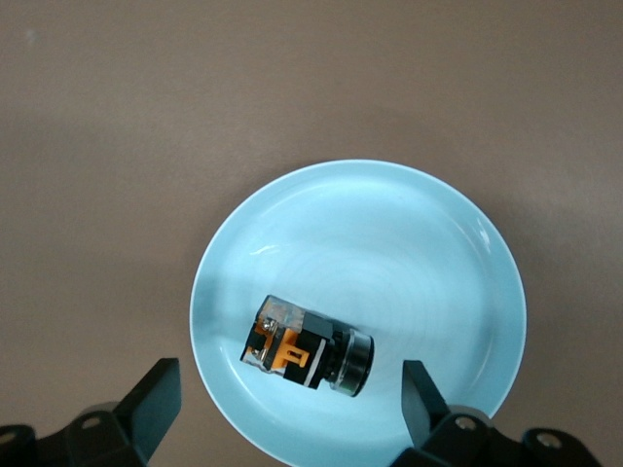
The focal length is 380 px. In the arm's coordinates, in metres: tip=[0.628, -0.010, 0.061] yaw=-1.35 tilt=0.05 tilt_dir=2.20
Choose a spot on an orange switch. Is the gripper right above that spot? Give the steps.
Orange switch: at (307, 346)
Going straight down, the gripper lands at: (297, 350)
Error right in the image ≈ 0.006 m
Error up in the image ≈ 0.002 m
Image right, in the arm's axes = (cos(yaw), sin(yaw)) = (cos(-1.35), sin(-1.35)) = (0.219, -0.976)
Image up, in the arm's axes = (-sin(yaw), cos(yaw)) = (0.976, 0.219)
Move = error right · image right + error up · image up = 0.006 · (0.219, -0.976) + 0.002 · (0.976, 0.219) = (0.003, -0.005) m
Target = tip + move = (0.628, -0.010) + (0.003, -0.005) = (0.631, -0.015) m
Length of the move = √(0.003² + (-0.005)²) = 0.006 m
Lined up (within 0.02 m)? 0.006 < 0.02, so yes
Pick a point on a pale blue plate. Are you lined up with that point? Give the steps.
Pale blue plate: at (389, 243)
Going straight down, the gripper lands at: (297, 350)
Error right in the image ≈ 0.052 m
Error up in the image ≈ 0.052 m
Image right, in the arm's axes = (cos(yaw), sin(yaw)) = (cos(-1.35), sin(-1.35)) = (0.219, -0.976)
Image up, in the arm's axes = (-sin(yaw), cos(yaw)) = (0.976, 0.219)
Move = error right · image right + error up · image up = 0.052 · (0.219, -0.976) + 0.052 · (0.976, 0.219) = (0.062, -0.039) m
Target = tip + move = (0.628, -0.010) + (0.062, -0.039) = (0.690, -0.049) m
Length of the move = √(0.062² + (-0.039)²) = 0.073 m
Lined up (within 0.02 m)? 0.073 ≥ 0.02, so no
